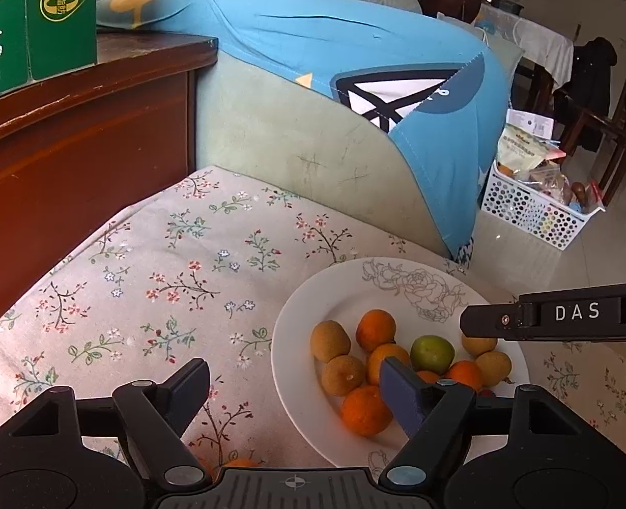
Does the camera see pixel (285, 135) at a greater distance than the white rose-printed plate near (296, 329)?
yes
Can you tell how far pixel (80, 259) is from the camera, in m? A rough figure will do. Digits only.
0.30
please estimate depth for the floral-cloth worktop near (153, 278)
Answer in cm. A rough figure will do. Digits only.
30
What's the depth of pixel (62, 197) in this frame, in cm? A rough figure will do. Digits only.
28
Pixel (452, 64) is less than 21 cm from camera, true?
no
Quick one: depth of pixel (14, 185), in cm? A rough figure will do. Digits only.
23
